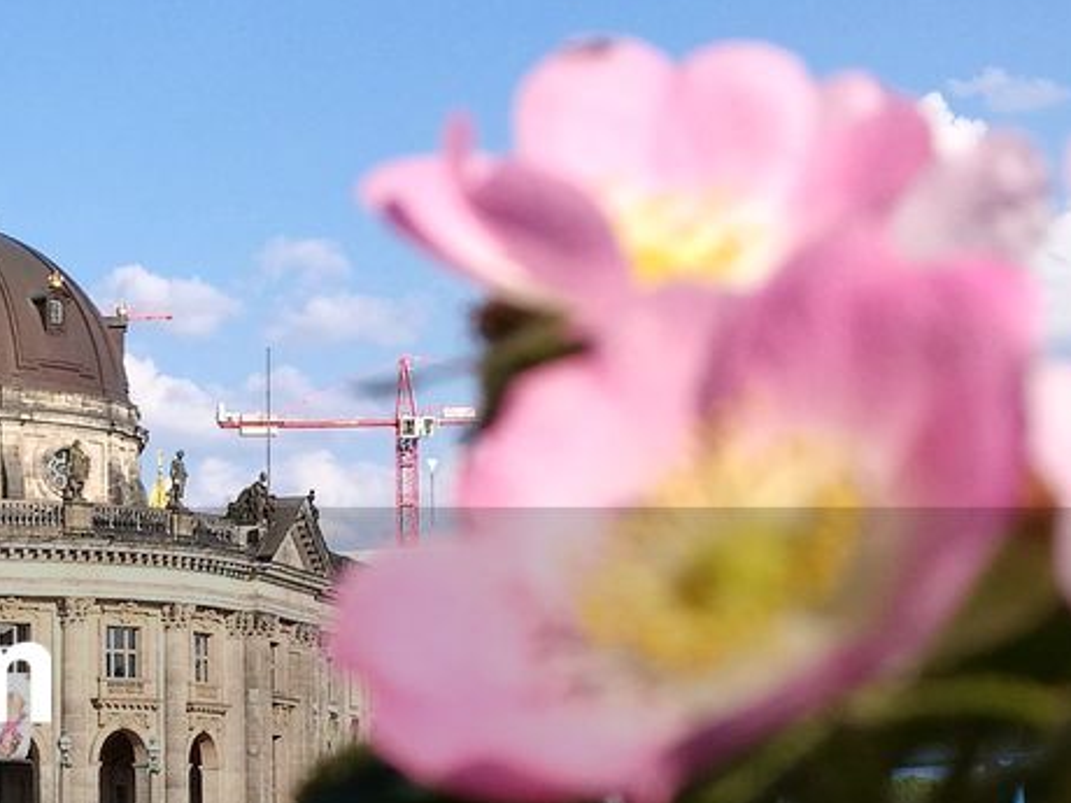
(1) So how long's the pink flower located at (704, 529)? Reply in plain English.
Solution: Around 5.7cm long.
